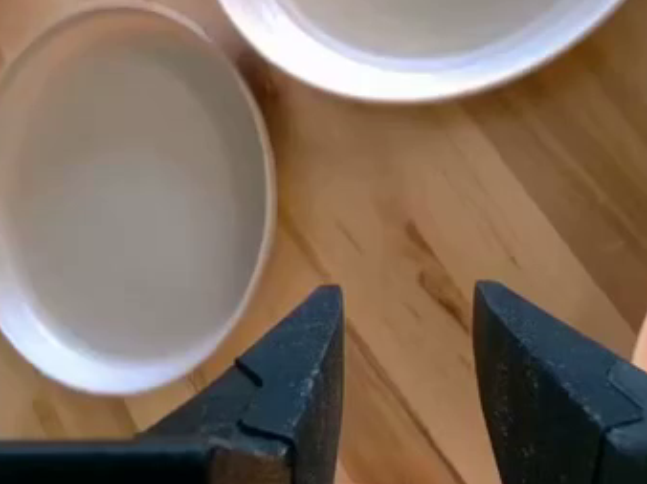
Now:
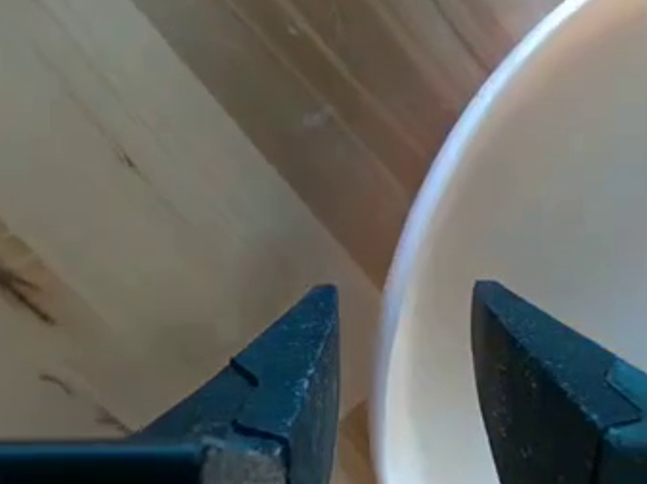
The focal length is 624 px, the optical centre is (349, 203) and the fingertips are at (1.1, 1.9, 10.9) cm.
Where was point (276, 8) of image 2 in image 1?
[592, 191]
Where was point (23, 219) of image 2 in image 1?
[464, 283]
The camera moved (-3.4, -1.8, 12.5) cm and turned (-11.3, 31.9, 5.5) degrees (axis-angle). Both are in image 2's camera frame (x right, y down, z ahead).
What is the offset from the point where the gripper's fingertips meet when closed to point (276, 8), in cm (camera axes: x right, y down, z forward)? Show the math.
Match in image 1: (592, 191)
Lens distortion: small
With the camera's turn undone = (592, 191) rotated by (11.3, -31.9, -5.5) degrees = (225, 61)
Shift in y = 61 - 8 = 53 px
Pixels from centre = 61 - 203 = -142 px
Depth = (focal length * move down - pixels from centre * move ahead) / shift = (624 * (-1.8) - (-142) * 12.5) / 53 = (-1123.2 - (-1775)) / 53 = 651.8 / 53 = 12.3 cm
Right of the camera = (x - centre x) * depth / focal length = (276 - 349) * 12.3 / 624 = -1.4 cm
Down from the camera = (y - centre y) * depth / focal length = (8 - 203) * 12.3 / 624 = -3.8 cm
From the fingertips = (right, down, depth) - fingertips = (-1.4, -3.8, 12.3) - (1.1, 1.9, 10.9) = (-2.5, -5.7, 1.4) cm
Between the fingers? no
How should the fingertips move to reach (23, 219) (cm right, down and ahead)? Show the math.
Match in image 1: (464, 283)
Lens distortion: small
With the camera's turn undone = (464, 283) rotated by (11.3, -31.9, -5.5) degrees = (105, 163)
Shift in x = 105 - 23 = 82 px
Pixels from centre = 105 - 349 = -244 px
Depth = (focal length * move right - pixels from centre * move ahead) / shift = (624 * (-3.4) - (-244) * 12.5) / 82 = (-2121.6 - (-3050)) / 82 = 928.4 / 82 = 11.3 cm
Right of the camera = (x - centre x) * depth / focal length = (23 - 349) * 11.3 / 624 = -5.9 cm
Down from the camera = (y - centre y) * depth / focal length = (219 - 203) * 11.3 / 624 = 0.3 cm
From the fingertips = (right, down, depth) - fingertips = (-5.9, 0.3, 11.3) - (1.1, 1.9, 10.9) = (-7.0, -1.6, 0.4) cm
Between the fingers? no
